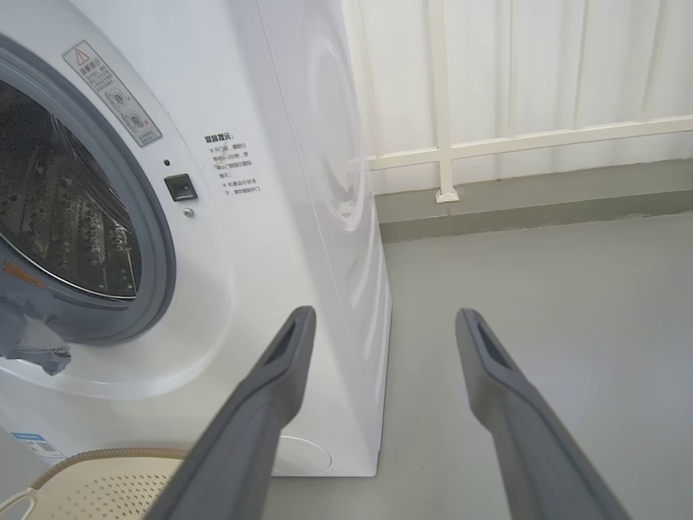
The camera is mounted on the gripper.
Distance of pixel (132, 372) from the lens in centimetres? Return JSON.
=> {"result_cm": 45.6}
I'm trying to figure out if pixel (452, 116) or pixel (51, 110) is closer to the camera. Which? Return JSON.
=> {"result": "pixel (51, 110)"}
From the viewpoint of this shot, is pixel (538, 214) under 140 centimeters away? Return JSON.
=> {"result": true}
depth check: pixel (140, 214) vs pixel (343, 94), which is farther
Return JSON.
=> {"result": "pixel (343, 94)"}
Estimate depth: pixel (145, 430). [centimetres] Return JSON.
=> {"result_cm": 49.5}
